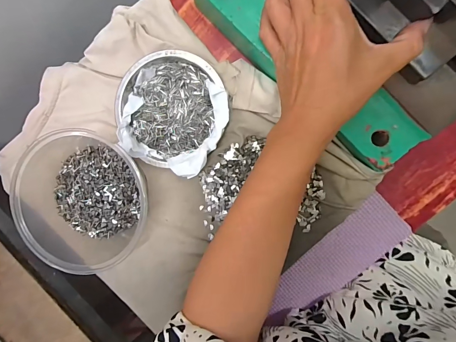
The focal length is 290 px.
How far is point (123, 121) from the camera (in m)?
0.292
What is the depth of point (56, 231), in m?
0.280
